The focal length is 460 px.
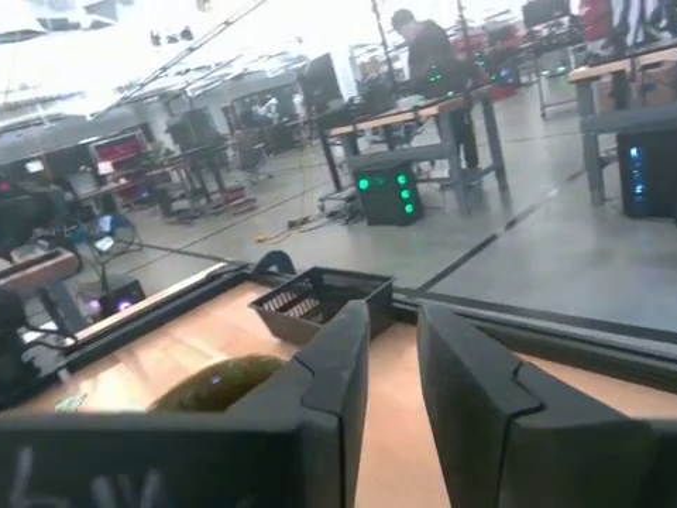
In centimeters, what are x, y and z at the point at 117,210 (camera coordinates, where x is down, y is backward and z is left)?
(-42.4, -446.6, 216.4)

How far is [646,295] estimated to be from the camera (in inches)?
74.93

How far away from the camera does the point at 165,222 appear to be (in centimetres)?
461.4

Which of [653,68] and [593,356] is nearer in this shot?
[593,356]

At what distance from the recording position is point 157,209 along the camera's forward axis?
4.576 meters

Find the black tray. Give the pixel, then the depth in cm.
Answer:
(319, 299), 61.6 cm

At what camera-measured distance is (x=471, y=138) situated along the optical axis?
3696mm

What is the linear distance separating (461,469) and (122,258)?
446.1 cm

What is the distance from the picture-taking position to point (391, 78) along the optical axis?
12.854 feet

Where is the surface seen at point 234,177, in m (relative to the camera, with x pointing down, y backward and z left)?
(-0.792, -4.681, 1.065)

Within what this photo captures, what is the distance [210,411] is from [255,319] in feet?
1.141

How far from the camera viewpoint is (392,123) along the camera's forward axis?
363.6 centimetres

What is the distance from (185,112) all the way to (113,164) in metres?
0.849

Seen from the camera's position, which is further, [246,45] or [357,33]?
[246,45]

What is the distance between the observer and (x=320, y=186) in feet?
15.802

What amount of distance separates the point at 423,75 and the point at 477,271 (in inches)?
76.76

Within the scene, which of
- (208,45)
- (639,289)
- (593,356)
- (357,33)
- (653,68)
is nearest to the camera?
(593,356)

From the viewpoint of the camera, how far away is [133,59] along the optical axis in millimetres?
4199
